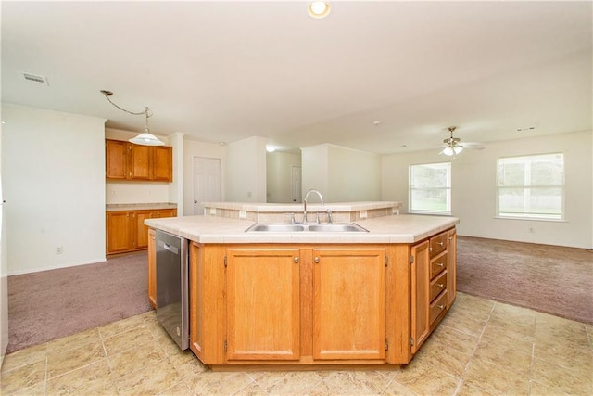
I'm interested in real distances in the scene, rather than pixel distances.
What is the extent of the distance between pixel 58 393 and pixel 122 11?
8.10 feet

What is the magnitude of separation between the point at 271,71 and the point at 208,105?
54.4 inches

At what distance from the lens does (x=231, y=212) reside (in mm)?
2705

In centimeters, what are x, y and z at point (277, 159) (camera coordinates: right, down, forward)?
(-58, -118, 746)

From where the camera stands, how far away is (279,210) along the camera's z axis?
7.70 ft

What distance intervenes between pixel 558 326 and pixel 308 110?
365 centimetres

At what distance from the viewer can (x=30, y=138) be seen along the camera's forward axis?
11.8ft

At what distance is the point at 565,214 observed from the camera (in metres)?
5.14

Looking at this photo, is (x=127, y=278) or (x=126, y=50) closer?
(x=126, y=50)

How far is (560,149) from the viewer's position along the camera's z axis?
5.16m

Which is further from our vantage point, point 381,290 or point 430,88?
point 430,88

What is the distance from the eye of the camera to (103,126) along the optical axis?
4176 millimetres

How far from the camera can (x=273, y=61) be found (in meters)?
2.37

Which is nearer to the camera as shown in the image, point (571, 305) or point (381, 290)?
point (381, 290)

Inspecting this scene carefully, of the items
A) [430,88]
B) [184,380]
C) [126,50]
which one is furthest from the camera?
[430,88]

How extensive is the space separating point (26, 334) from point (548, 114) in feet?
22.9

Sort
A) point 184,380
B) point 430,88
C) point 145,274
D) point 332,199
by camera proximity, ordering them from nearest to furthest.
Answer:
point 184,380 → point 430,88 → point 145,274 → point 332,199

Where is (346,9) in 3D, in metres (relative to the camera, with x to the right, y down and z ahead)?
(0.35, -1.30, 1.70)

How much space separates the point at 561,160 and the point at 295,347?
6.89 meters

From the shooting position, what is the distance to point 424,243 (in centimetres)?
177

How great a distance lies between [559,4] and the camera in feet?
5.38

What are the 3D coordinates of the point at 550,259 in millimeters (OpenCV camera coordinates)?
(4399, 1058, 4254)

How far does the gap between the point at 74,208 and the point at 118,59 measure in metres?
2.90
